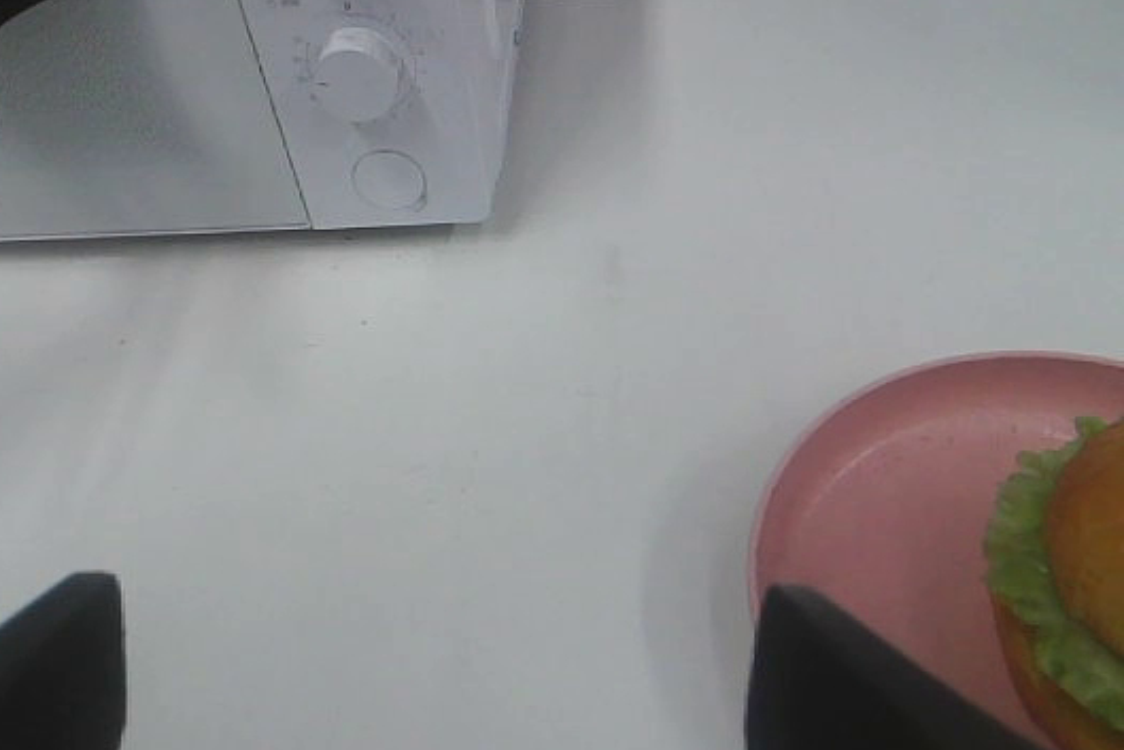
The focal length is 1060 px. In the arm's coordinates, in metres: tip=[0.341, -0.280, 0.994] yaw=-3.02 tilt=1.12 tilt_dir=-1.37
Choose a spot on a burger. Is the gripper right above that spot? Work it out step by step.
Burger: at (1080, 576)
Where the gripper would land: below the picture
Error right in the picture ≈ 0.151 m
Error up in the picture ≈ 0.094 m
Picture right, in the arm's axes = (cos(yaw), sin(yaw)) = (cos(-3.02), sin(-3.02)) = (-0.993, -0.121)
Picture up, in the arm's axes = (-sin(yaw), cos(yaw)) = (0.121, -0.993)
Move = error right * picture right + error up * picture up = 0.151 * (-0.993, -0.121) + 0.094 * (0.121, -0.993) = (-0.139, -0.112) m
Goal = tip + move = (0.341, -0.280) + (-0.139, -0.112) = (0.202, -0.392) m
Distance to move = sqrt((-0.139)^2 + (-0.112)^2) = 0.179 m
Lined up (within 0.02 m)? 0.179 >= 0.02, so no
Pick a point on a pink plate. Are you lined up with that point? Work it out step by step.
Pink plate: at (880, 513)
Where the gripper would land: below the picture
Error right in the picture ≈ 0.130 m
Error up in the picture ≈ 0.165 m
Picture right, in the arm's axes = (cos(yaw), sin(yaw)) = (cos(-3.02), sin(-3.02)) = (-0.993, -0.121)
Picture up, in the arm's axes = (-sin(yaw), cos(yaw)) = (0.121, -0.993)
Move = error right * picture right + error up * picture up = 0.130 * (-0.993, -0.121) + 0.165 * (0.121, -0.993) = (-0.109, -0.180) m
Goal = tip + move = (0.341, -0.280) + (-0.109, -0.180) = (0.232, -0.460) m
Distance to move = sqrt((-0.109)^2 + (-0.180)^2) = 0.210 m
Lined up (within 0.02 m)? 0.210 >= 0.02, so no
